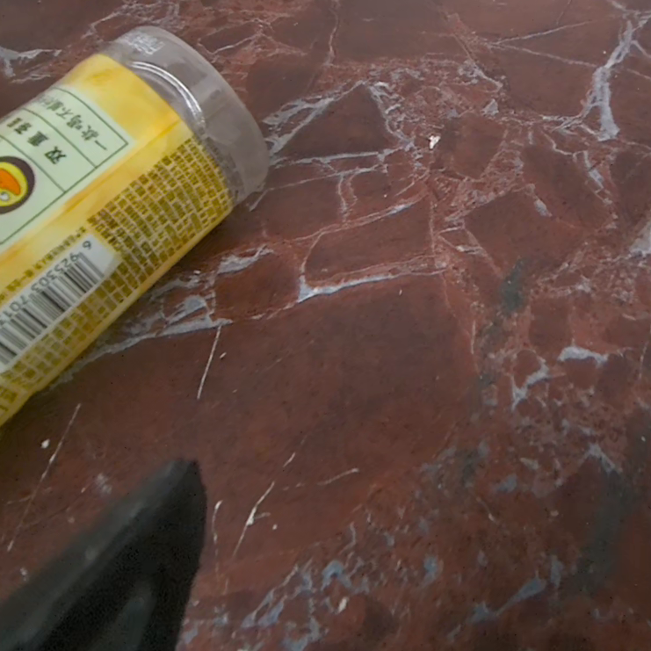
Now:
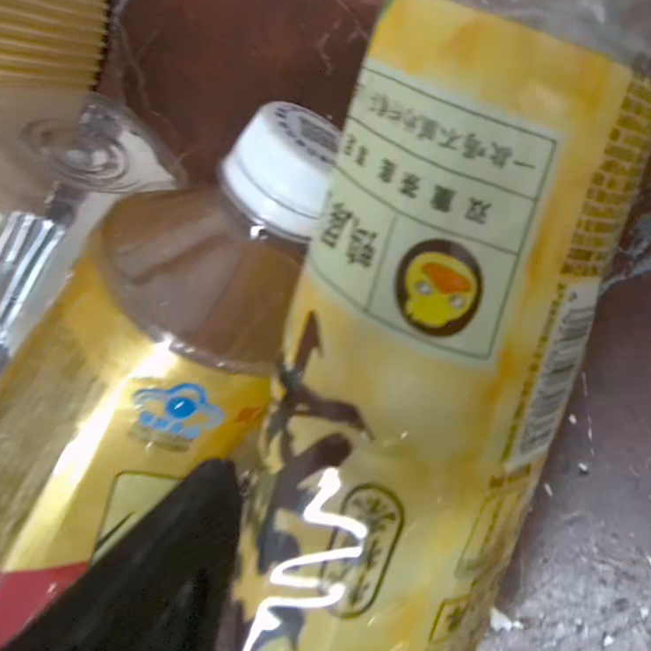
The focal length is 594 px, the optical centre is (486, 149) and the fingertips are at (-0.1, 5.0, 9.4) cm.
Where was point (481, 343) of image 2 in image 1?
[3, 232]
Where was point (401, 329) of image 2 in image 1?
out of view
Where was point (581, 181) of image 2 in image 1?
[131, 173]
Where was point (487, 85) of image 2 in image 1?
[103, 97]
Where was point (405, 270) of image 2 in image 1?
out of view
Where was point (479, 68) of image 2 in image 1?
[104, 88]
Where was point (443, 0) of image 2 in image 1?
[108, 58]
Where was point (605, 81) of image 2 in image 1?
[173, 127]
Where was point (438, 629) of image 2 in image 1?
out of view
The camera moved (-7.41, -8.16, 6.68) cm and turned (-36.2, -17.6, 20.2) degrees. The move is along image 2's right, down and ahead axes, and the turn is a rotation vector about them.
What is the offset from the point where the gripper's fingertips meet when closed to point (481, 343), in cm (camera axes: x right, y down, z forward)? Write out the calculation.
In image 1: (3, 232)
Lens distortion: small
With the camera's turn undone = (3, 232) rotated by (36.2, 17.6, -20.2) degrees = (227, -23)
Shift in y = -23 - 343 = -366 px
Pixels from centre = -23 - 149 = -172 px
Depth = (focal length × move down - pixels from centre × move ahead) / shift = (594 × (-8.16) - (-172) × 6.68) / (-366) = (-4847.04 - (-1148.96)) / (-366) = -3698.08 / (-366) = 10.1 cm
Right of the camera ≈ -0.1 cm
Down from the camera ≈ 3.1 cm
Offset = (right, down, depth) - fingertips = (-0.1, 3.1, 10.1) - (-0.1, 5.0, 9.4) = (0.0, -1.9, 0.7) cm
Is that point where the fingertips would close? maybe
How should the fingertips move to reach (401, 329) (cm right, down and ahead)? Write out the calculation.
In image 1: out of view, so can't triangulate
Depth by eye ≈ 10.2 cm
Right of the camera ≈ -1.5 cm
Down from the camera ≈ 2.9 cm
Offset = (right, down, depth) - fingertips = (-1.5, 2.9, 10.2) - (-0.1, 5.0, 9.4) = (-1.4, -2.1, 0.8) cm
Is that point where the fingertips would close? no
